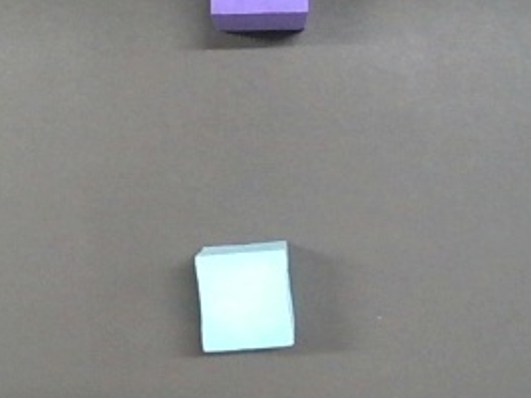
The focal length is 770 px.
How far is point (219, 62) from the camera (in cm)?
54.5
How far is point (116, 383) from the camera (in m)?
0.569
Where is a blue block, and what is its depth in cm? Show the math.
Location: (243, 279)
Edge pixels: (240, 246), (249, 349)
Size in pixels = √((249 − 240)² + (349 − 246)²) = 103 px
True size ≈ 7.0 cm
Distance from the camera = focal length × true size ÷ size in pixels = 770 × 7.0 ÷ 103 = 52.3 cm
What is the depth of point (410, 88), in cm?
53.3
